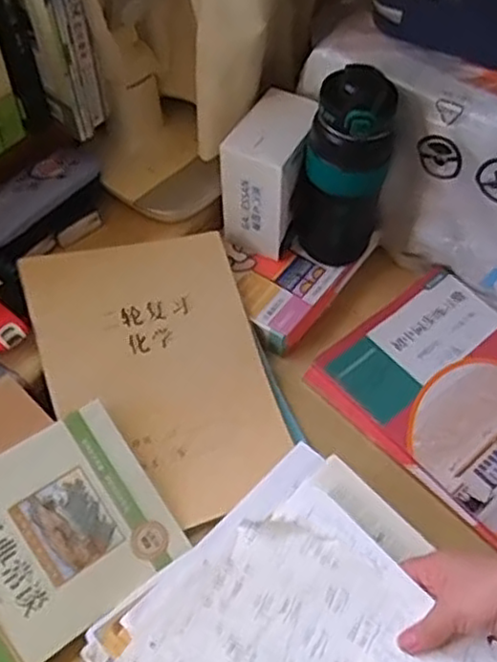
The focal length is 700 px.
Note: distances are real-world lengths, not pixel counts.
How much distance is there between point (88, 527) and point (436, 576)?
0.300 metres

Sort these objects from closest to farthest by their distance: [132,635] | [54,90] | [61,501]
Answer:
[132,635] < [61,501] < [54,90]

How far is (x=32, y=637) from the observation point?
581 mm

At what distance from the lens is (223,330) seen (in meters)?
0.738

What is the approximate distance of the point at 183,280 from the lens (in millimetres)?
736

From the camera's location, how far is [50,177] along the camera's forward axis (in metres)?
0.743

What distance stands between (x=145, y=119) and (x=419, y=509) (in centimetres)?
52.2

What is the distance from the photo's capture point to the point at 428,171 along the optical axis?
71.0 cm

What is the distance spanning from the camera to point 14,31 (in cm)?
63.8

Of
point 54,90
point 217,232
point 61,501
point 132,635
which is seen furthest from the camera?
point 217,232

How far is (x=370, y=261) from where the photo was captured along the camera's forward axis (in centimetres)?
84.6

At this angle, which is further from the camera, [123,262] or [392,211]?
[392,211]

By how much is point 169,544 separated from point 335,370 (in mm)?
245

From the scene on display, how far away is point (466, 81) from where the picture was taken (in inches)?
25.95

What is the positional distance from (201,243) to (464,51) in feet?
1.095

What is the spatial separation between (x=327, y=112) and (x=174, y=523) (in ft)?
1.325

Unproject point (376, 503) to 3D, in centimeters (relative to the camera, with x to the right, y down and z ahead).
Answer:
(11.0, 14.8, 59.2)

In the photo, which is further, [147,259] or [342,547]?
[147,259]

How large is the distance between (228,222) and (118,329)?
0.604 ft

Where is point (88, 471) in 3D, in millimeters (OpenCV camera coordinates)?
(-142, 125, 636)

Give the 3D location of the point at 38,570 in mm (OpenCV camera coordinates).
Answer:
(-174, 200, 600)

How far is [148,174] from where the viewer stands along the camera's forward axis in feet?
2.596

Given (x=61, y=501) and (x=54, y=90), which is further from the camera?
(x=54, y=90)
